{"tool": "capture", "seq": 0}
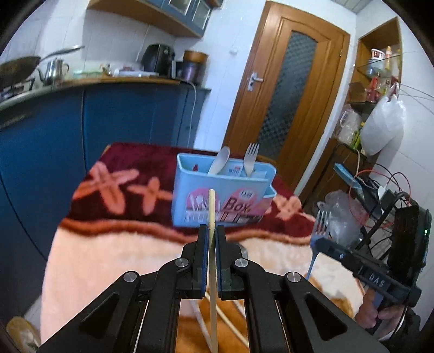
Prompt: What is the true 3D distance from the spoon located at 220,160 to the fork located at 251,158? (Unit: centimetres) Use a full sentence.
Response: The straight-line distance between the spoon located at 220,160 and the fork located at 251,158 is 6.9 centimetres.

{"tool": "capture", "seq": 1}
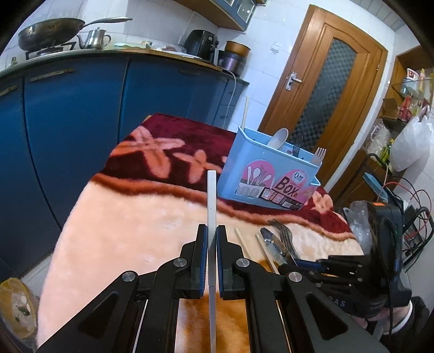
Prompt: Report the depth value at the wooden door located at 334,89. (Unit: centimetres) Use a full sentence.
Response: The distance from the camera to the wooden door located at 334,89 is 97.5 centimetres.

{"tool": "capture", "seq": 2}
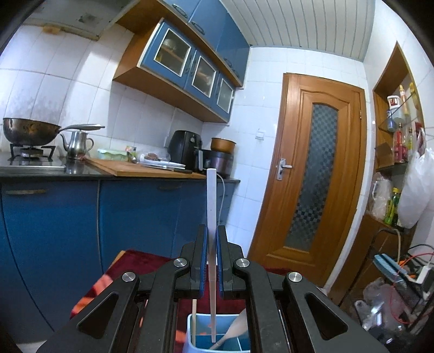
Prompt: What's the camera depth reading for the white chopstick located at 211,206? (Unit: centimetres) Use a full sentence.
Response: The range from the camera to the white chopstick located at 211,206 is 11.7 centimetres.

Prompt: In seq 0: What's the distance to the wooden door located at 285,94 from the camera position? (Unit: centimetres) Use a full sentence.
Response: Looking through the camera, the wooden door located at 285,94 is about 119.9 centimetres away.

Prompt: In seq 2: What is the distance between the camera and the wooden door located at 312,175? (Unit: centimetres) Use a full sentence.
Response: Along the camera's viewing axis, the wooden door located at 312,175 is 120.9 centimetres out.

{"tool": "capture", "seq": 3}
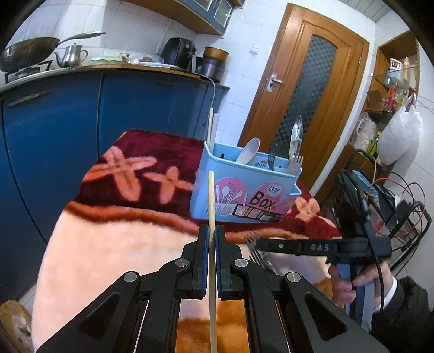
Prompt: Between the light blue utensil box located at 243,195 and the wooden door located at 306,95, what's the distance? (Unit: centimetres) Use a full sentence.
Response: Taking depth into account, the light blue utensil box located at 243,195 and the wooden door located at 306,95 are 139.4 centimetres apart.

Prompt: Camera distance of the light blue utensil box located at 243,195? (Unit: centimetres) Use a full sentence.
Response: Looking through the camera, the light blue utensil box located at 243,195 is about 24.3 centimetres away.

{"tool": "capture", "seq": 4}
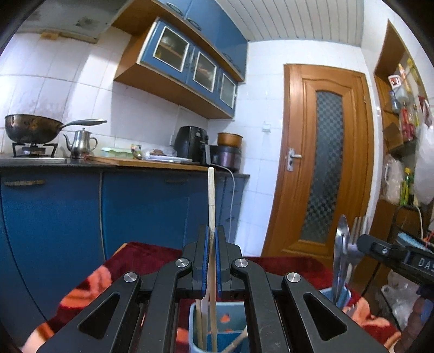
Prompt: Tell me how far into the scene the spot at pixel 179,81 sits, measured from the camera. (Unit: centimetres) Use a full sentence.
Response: The camera's distance to the spot at pixel 179,81 comes out to 89.7 centimetres.

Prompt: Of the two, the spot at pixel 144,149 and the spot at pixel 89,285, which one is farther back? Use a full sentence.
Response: Of the spot at pixel 144,149 and the spot at pixel 89,285, the one sitting further away is the spot at pixel 144,149.

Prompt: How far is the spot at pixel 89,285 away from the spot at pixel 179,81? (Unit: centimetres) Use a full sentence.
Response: From the spot at pixel 89,285 to the spot at pixel 179,81 it is 108.7 centimetres.

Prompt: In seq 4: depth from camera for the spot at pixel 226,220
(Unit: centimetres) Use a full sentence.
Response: As far as I can tell, the spot at pixel 226,220 is 131.6 centimetres from the camera.

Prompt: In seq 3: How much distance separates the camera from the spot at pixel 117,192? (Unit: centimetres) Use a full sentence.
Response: The z-distance from the camera to the spot at pixel 117,192 is 24.5 centimetres.

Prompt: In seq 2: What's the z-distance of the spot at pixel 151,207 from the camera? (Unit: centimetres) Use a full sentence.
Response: The range from the camera to the spot at pixel 151,207 is 72.8 centimetres.

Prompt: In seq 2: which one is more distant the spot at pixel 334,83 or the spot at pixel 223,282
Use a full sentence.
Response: Of the spot at pixel 334,83 and the spot at pixel 223,282, the one farther from the camera is the spot at pixel 334,83.

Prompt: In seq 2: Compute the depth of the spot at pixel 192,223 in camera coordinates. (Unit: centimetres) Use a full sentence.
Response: The camera is separated from the spot at pixel 192,223 by 107.2 centimetres.

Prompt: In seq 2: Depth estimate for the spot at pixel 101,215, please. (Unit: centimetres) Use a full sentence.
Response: The distance from the camera to the spot at pixel 101,215 is 50.2 centimetres.

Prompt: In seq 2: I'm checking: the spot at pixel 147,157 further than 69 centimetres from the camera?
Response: Yes.

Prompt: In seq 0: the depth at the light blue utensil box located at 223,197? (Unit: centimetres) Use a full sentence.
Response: The light blue utensil box located at 223,197 has a depth from the camera of 26.3 centimetres.

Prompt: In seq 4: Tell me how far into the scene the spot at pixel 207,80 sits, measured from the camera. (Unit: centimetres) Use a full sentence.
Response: As far as I can tell, the spot at pixel 207,80 is 111.2 centimetres from the camera.

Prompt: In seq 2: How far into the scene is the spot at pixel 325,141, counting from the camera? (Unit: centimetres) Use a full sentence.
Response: The estimated depth of the spot at pixel 325,141 from the camera is 114.4 centimetres.

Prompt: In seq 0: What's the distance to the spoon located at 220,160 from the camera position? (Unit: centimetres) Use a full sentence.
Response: The picture puts the spoon located at 220,160 at a depth of 27.7 centimetres.

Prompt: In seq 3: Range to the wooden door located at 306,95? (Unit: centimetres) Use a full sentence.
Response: Relative to the camera, the wooden door located at 306,95 sits at a depth of 111.5 centimetres.

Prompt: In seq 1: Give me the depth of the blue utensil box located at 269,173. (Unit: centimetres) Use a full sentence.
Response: The blue utensil box located at 269,173 sits 24.5 centimetres from the camera.

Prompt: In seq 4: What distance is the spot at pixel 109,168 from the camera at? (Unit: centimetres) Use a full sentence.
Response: From where the picture was taken, the spot at pixel 109,168 is about 47.8 centimetres away.

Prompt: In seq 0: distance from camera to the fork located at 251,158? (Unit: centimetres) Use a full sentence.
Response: The z-distance from the camera to the fork located at 251,158 is 31.0 centimetres.

